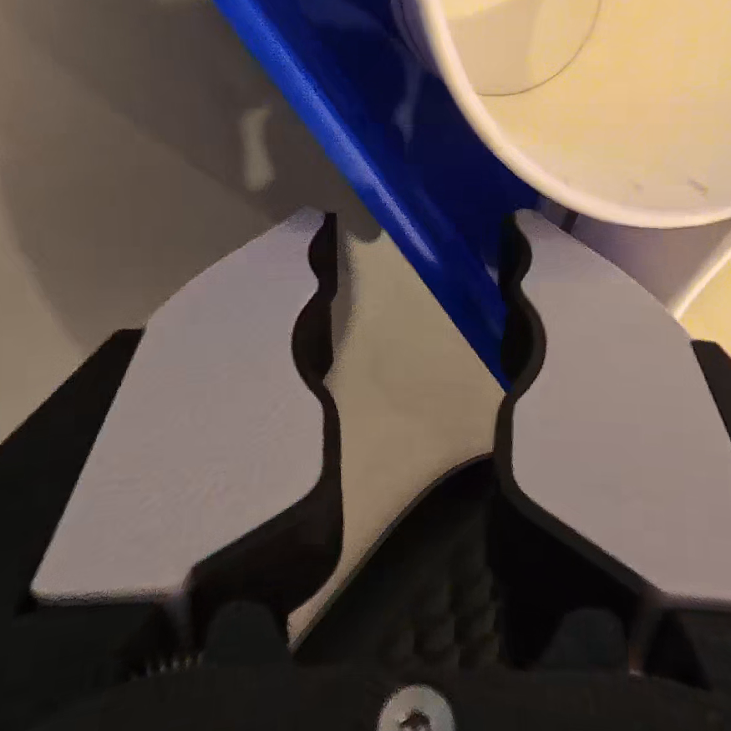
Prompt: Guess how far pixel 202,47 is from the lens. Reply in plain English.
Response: Pixel 202,47 lies at roughly 18.2 centimeters from the camera.

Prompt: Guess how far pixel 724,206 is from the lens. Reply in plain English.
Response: Pixel 724,206 lies at roughly 10.3 centimeters from the camera.

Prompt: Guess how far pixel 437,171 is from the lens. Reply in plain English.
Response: Pixel 437,171 lies at roughly 20.1 centimeters from the camera.

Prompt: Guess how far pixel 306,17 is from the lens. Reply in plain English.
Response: Pixel 306,17 lies at roughly 17.6 centimeters from the camera.

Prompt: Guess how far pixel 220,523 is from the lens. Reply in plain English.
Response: Pixel 220,523 lies at roughly 7.3 centimeters from the camera.

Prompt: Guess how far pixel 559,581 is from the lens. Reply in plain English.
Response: Pixel 559,581 lies at roughly 7.2 centimeters from the camera.

